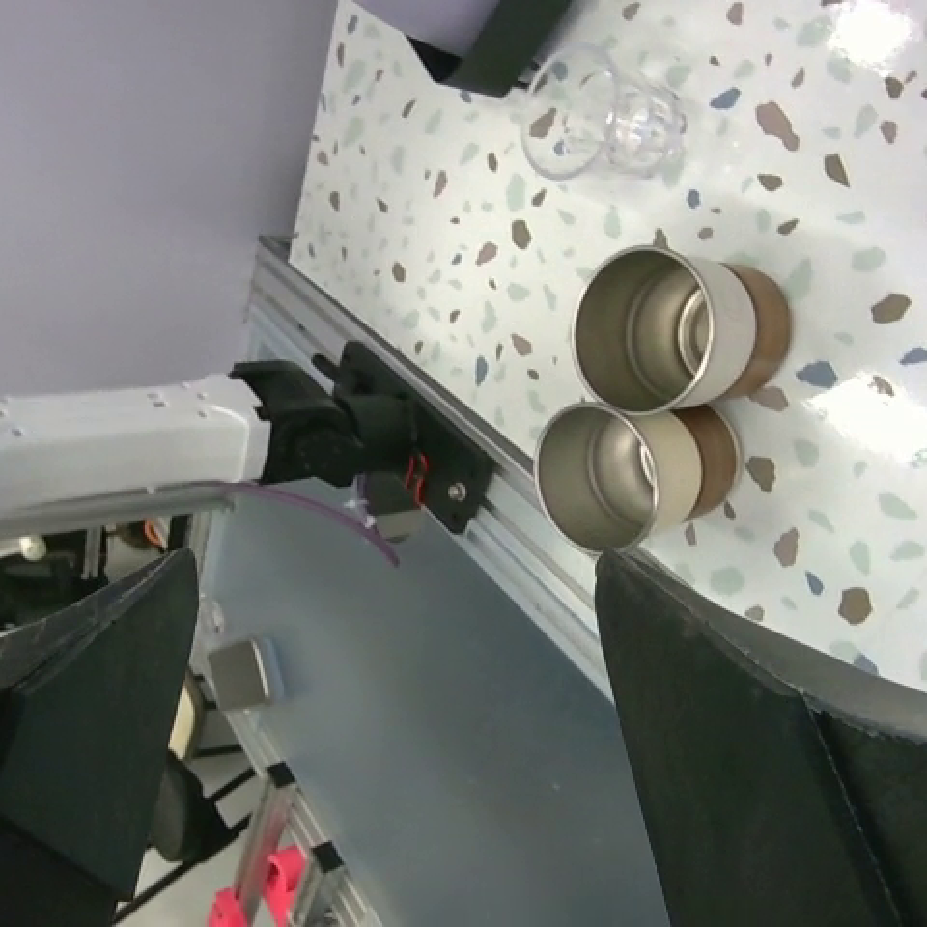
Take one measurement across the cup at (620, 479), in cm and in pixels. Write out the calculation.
True span ≈ 10.2 cm
Edge pixels: (535, 477), (734, 483)
Span in pixels = √((734 − 535)² + (483 − 477)²) = 199 px
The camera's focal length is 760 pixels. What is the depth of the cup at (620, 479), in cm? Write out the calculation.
Distance from the camera = focal length × true span / span in pixels = 760 × 10.2 / 199 = 39.0 cm
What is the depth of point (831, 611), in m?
0.374
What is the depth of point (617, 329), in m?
0.393
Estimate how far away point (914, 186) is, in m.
0.325
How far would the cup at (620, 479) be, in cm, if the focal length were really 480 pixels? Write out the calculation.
Distance from the camera = focal length × true span / span in pixels = 480 × 10.2 / 199 = 24.6 cm
